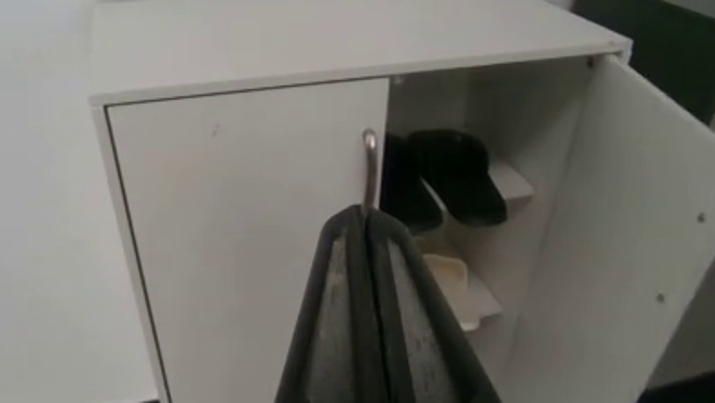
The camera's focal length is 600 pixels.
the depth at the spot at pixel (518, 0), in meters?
0.709 meters, roughly.

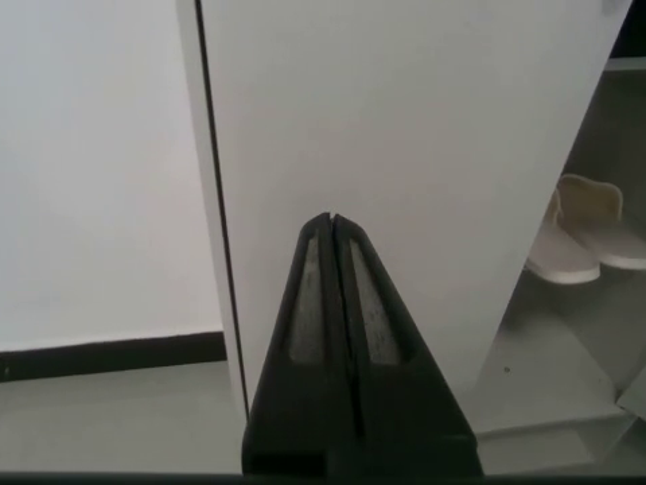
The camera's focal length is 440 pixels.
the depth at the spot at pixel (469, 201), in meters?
0.299 meters, roughly.

